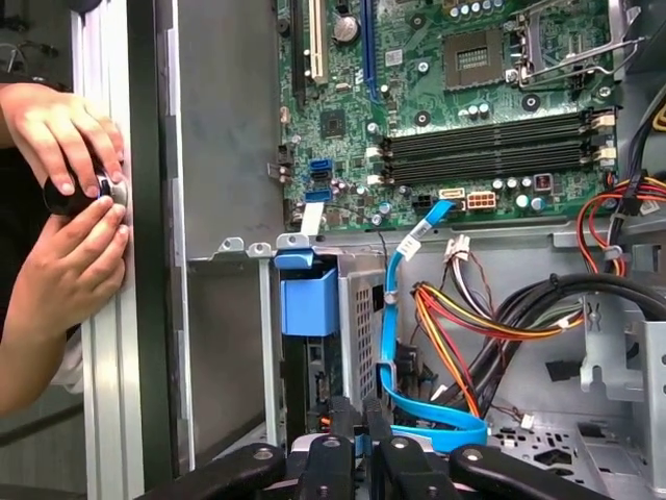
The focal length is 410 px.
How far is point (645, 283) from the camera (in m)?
0.231
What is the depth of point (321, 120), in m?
0.339
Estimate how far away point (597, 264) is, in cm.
26.7
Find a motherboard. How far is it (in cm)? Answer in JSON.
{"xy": [417, 103], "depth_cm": 31.3}
